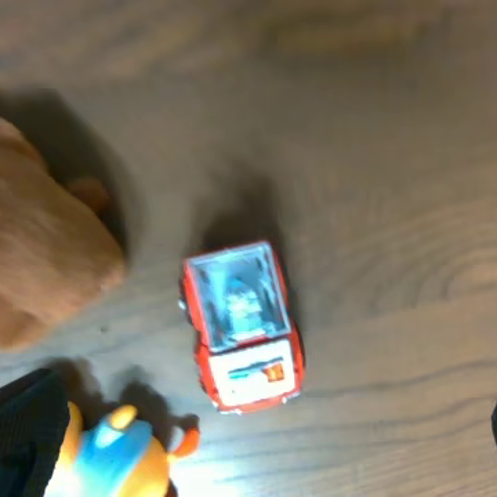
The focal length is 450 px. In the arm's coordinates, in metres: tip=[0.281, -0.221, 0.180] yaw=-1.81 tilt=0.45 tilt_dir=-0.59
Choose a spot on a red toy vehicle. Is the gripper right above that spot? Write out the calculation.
Red toy vehicle: pixel (232, 289)
Spot straight below the gripper: (233, 318)
Offset right in the image ≈ 0.000 m
Offset up in the image ≈ 0.014 m
Image right, in the arm's axes = (cos(yaw), sin(yaw)) = (cos(-1.81), sin(-1.81)) = (-0.237, -0.972)
Image up, in the arm's axes = (-sin(yaw), cos(yaw)) = (0.972, -0.237)
Move = offset right × image right + offset up × image up = 0.000 × (-0.237, -0.972) + 0.014 × (0.972, -0.237) = (0.014, -0.003) m
New position = tip + move = (0.281, -0.221) + (0.014, -0.003) = (0.295, -0.224) m
Distance to move = √(0.014² + (-0.003)²) = 0.014 m
Lined up (within 0.02 m)? 0.014 < 0.02, so yes
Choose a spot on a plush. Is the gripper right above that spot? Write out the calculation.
Plush: pixel (11, 250)
Spot straight below the gripper: (233, 318)
Offset right in the image ≈ -0.099 m
Offset up in the image ≈ 0.032 m
Image right, in the arm's axes = (cos(yaw), sin(yaw)) = (cos(-1.81), sin(-1.81)) = (-0.237, -0.972)
Image up, in the arm's axes = (-sin(yaw), cos(yaw)) = (0.972, -0.237)
Move = offset right × image right + offset up × image up = -0.099 × (-0.237, -0.972) + 0.032 × (0.972, -0.237) = (0.055, 0.089) m
New position = tip + move = (0.281, -0.221) + (0.055, 0.089) = (0.336, -0.132) m
Distance to move = √(0.055² + 0.089²) = 0.105 m
Lined up (within 0.02 m)? 0.105 ≥ 0.02, so no
